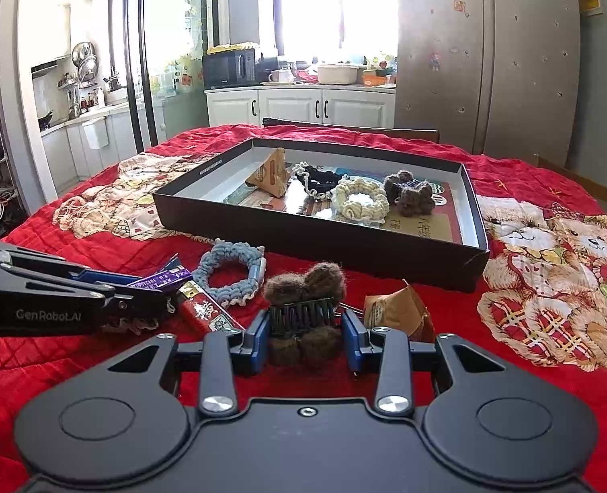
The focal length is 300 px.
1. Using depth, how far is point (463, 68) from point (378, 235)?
about 1273 mm
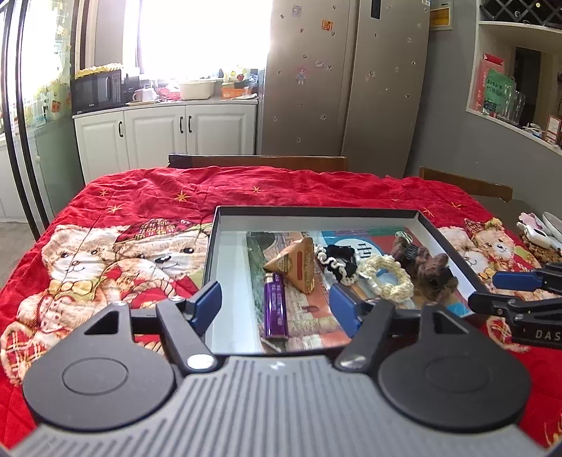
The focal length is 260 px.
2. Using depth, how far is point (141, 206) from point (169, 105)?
about 1365 mm
